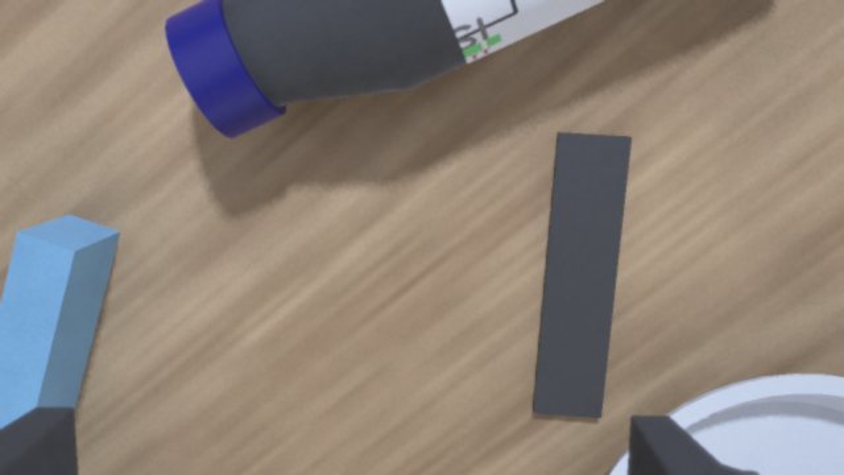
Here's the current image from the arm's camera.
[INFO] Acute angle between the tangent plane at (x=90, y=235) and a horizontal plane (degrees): 90
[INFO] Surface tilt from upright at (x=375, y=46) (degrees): 52
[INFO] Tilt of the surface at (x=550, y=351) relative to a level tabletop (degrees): 0
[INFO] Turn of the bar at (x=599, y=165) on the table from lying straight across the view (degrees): 87
